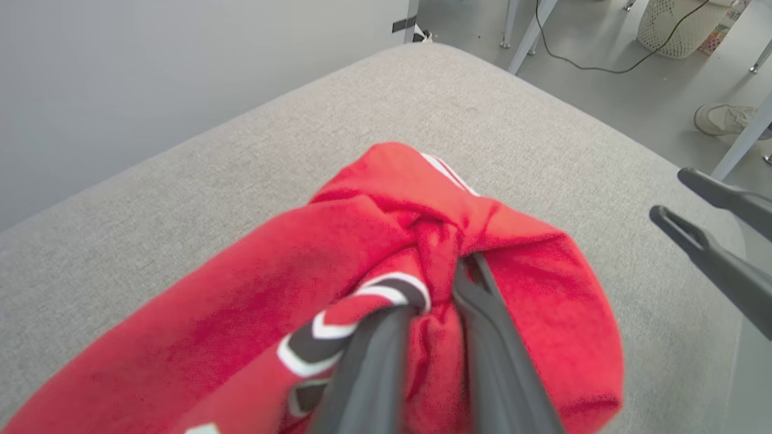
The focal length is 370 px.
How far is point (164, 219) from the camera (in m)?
0.264
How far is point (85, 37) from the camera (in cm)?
35.3
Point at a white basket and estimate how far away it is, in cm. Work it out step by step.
Pixel: (671, 4)
Edge pixels: (644, 12), (707, 35)
Apparent size = sqrt((707 - 644)**2 + (35 - 12)**2) = 67 px
Actual size ~ 28.4 cm
Distance = focal length * actual size / apparent size = 370 * 28.4 / 67 = 156.8 cm
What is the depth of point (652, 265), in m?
0.323
